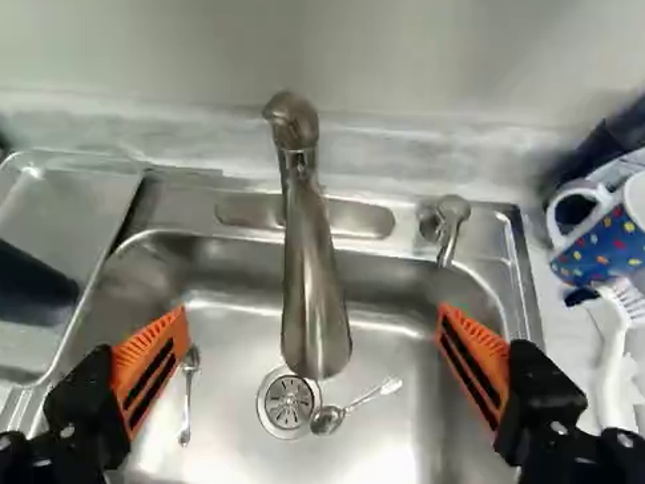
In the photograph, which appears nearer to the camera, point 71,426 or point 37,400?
point 71,426

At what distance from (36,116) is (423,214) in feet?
1.946

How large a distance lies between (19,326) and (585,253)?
0.698 meters

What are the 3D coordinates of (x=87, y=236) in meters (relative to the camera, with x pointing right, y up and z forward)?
(-0.342, 0.009, 0.447)

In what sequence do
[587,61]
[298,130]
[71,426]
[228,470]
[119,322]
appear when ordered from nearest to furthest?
[71,426] → [298,130] → [587,61] → [119,322] → [228,470]

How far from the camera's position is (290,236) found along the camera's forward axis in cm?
23.2

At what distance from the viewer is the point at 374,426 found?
1.748 feet

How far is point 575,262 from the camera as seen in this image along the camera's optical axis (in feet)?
1.289

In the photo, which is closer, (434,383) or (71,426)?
(71,426)

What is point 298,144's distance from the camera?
31.3 cm

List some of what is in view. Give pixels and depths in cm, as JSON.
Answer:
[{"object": "small spout", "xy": [447, 222], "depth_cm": 41.1}, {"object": "faucet", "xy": [311, 270], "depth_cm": 21.8}, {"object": "metal tray", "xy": [33, 209], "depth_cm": 48.0}, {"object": "drain", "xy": [287, 403], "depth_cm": 55.0}]

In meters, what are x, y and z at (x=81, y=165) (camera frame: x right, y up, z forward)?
(-0.389, 0.123, 0.496)

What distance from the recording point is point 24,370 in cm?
36.5

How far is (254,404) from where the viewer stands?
21.57 inches

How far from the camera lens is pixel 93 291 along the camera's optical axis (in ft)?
1.326

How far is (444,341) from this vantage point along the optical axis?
0.578ft

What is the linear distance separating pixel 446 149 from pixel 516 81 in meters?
0.104

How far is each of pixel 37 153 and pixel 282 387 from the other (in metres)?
0.569
